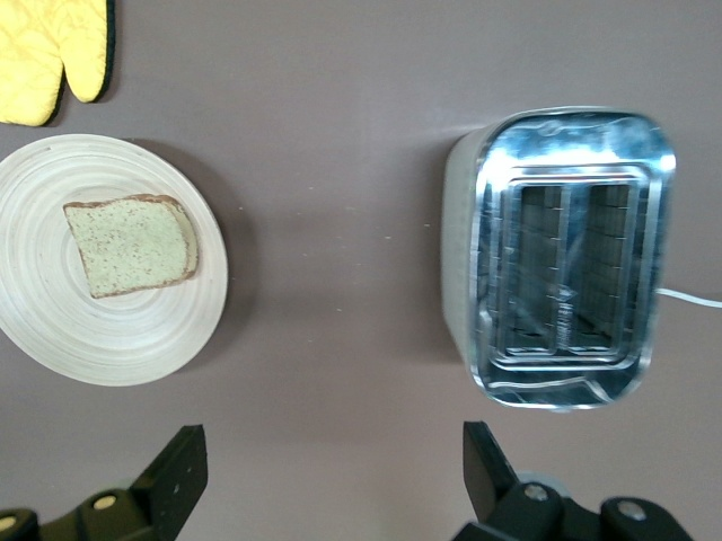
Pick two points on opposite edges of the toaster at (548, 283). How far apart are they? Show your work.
Real span ≈ 24.1 cm
Edges: (536, 405), (566, 107)
Apparent span = √((566 − 536)² + (405 − 107)²) = 300 px
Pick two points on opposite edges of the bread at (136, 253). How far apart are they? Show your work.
Real span ≈ 11.1 cm
Edges: (126, 197), (143, 290)
Apparent span = √((143 − 126)² + (290 − 197)²) = 95 px
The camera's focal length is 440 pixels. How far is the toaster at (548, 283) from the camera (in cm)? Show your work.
Distance from the camera = focal length × real span / apparent span = 440 × 24.1 / 300 = 35.3 cm
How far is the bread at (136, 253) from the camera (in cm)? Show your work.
Distance from the camera = focal length × real span / apparent span = 440 × 11.1 / 95 = 51.4 cm
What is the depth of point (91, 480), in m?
0.623
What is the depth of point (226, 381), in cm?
58.1
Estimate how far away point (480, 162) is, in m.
0.332
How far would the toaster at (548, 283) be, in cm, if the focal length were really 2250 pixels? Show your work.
Distance from the camera = focal length × real span / apparent span = 2250 × 24.1 / 300 = 180.8 cm
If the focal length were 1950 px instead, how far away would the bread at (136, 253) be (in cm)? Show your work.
Distance from the camera = focal length × real span / apparent span = 1950 × 11.1 / 95 = 227.8 cm
